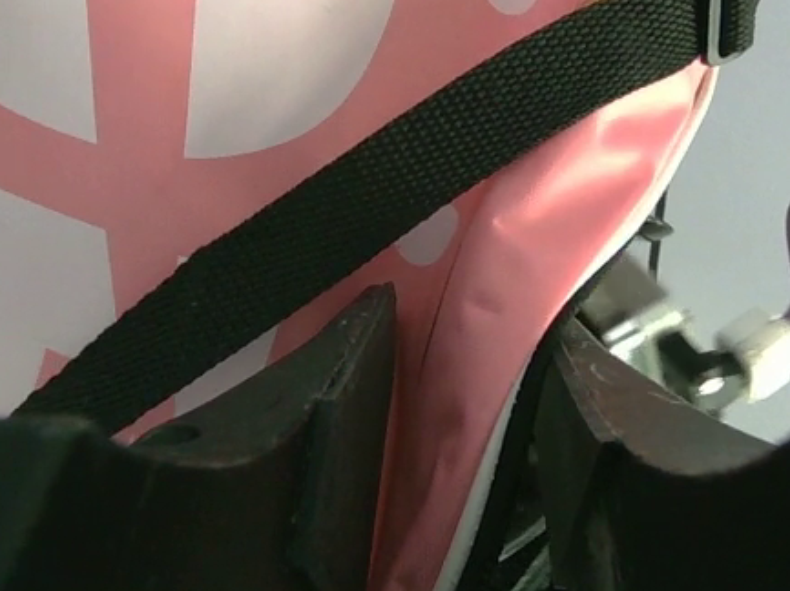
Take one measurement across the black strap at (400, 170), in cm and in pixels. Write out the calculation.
True size: about 1.7 cm
Endpoints: (378, 132), (429, 217)
Apparent size = sqrt((429 - 378)^2 + (217 - 132)^2) = 99 px
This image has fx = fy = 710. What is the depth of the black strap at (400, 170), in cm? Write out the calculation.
Depth = focal length * true size / apparent size = 710 * 1.7 / 99 = 12.2 cm
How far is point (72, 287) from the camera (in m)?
0.168
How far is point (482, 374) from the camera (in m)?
0.118
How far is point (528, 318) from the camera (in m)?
0.118
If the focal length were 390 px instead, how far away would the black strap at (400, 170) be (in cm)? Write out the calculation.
Depth = focal length * true size / apparent size = 390 * 1.7 / 99 = 6.7 cm
